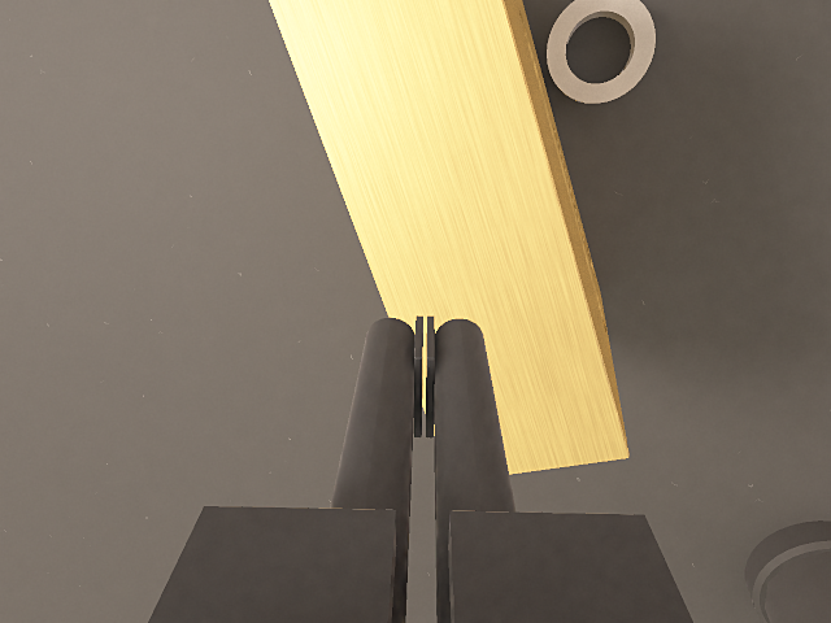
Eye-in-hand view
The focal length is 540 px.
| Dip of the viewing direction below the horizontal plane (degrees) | 65 |
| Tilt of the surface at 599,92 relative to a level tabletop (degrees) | 0 |
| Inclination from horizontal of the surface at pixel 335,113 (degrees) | 0 |
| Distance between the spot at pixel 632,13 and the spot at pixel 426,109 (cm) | 17 |
